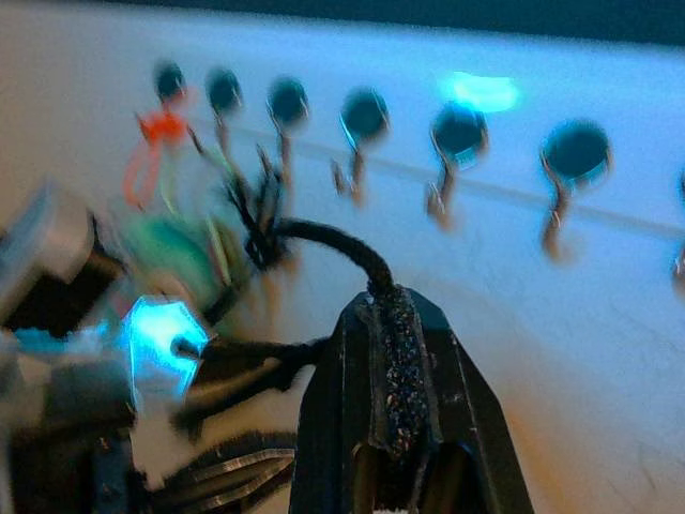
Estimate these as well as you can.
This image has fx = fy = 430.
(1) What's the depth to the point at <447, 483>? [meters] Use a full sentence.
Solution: The camera sees the point at <447, 483> at a depth of 0.067 meters.
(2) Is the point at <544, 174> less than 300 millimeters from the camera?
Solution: yes
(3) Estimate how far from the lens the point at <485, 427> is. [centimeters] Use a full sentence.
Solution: From where the picture was taken, the point at <485, 427> is about 6.9 centimeters away.
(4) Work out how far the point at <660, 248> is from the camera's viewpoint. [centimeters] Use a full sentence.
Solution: The point at <660, 248> has a depth from the camera of 14.7 centimeters.
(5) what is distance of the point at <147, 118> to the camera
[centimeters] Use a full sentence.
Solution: From the viewpoint of this photo, the point at <147, 118> is 26.5 centimeters away.
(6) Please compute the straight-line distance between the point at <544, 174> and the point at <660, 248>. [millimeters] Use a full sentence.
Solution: A straight line from the point at <544, 174> to the point at <660, 248> would be 46 millimeters long.
